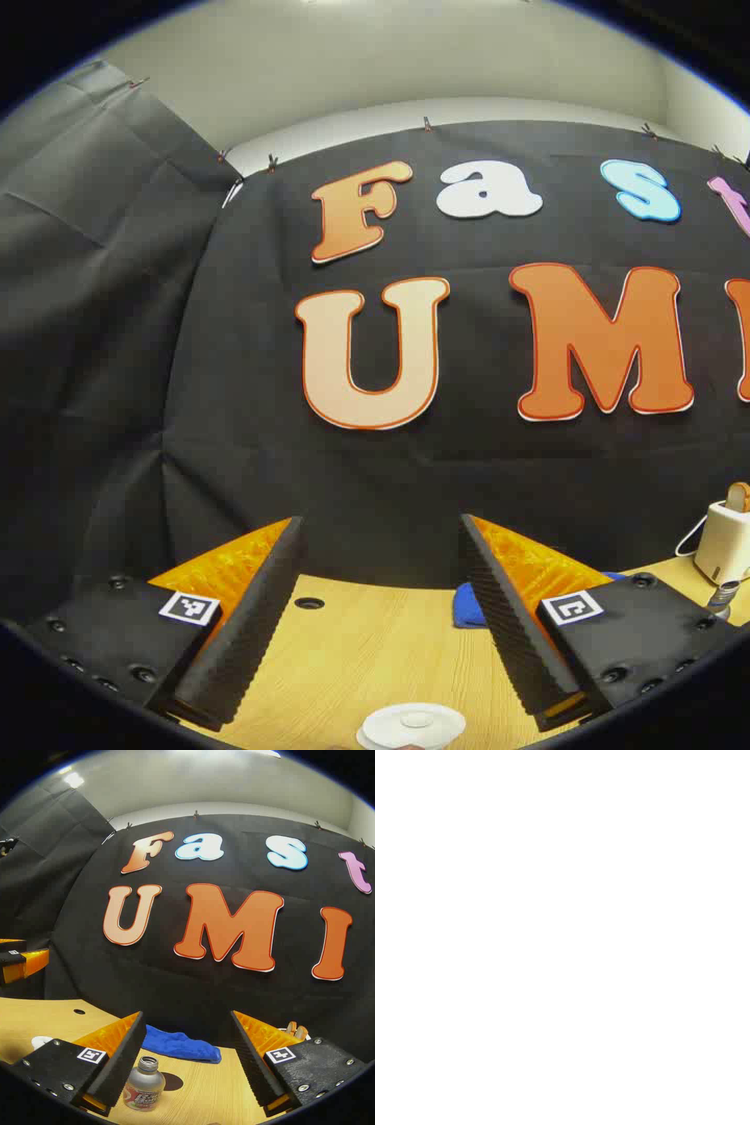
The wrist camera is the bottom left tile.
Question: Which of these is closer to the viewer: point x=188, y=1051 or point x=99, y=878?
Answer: point x=188, y=1051

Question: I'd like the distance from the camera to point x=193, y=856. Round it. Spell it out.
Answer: sixty-three centimetres

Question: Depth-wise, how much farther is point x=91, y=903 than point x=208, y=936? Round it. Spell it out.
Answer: twenty-two centimetres

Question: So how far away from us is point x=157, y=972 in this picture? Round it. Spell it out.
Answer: fifty-five centimetres

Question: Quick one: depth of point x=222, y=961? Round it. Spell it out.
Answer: forty-eight centimetres

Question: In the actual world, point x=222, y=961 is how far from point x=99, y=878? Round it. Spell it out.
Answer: eighty centimetres

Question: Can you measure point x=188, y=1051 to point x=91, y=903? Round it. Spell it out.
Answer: eighty-three centimetres

